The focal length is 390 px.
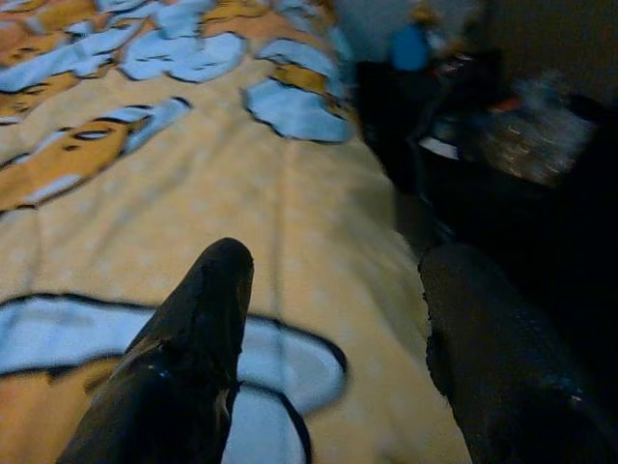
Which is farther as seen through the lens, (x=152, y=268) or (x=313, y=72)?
(x=313, y=72)

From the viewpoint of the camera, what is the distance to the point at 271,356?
7.12 inches

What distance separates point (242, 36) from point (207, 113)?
0.175m

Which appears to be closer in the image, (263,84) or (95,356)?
(95,356)

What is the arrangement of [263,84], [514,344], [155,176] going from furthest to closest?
[263,84]
[155,176]
[514,344]

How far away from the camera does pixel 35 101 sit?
0.419 meters

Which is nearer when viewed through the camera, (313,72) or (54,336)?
(54,336)

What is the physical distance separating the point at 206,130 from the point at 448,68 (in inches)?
33.01

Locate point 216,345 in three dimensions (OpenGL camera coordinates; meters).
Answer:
(-0.017, -0.021, -0.070)

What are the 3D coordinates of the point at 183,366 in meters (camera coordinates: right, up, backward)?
(-0.020, -0.022, -0.061)

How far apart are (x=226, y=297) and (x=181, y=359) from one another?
0.76 inches

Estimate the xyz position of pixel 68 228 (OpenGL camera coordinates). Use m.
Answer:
(-0.161, 0.000, -0.253)

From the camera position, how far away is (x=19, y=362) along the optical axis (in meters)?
0.193

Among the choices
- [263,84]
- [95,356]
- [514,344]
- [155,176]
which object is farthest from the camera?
[263,84]

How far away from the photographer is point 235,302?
83 mm

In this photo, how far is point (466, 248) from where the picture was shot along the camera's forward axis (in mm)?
92

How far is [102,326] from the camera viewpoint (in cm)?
19.9

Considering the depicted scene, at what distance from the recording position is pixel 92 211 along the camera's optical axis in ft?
0.855

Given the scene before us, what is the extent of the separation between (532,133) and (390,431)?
2.831 feet

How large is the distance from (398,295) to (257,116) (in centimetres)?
18.7

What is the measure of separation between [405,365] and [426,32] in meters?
1.088

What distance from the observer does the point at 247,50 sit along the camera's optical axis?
0.408 meters

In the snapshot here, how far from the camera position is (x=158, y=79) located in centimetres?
38.7
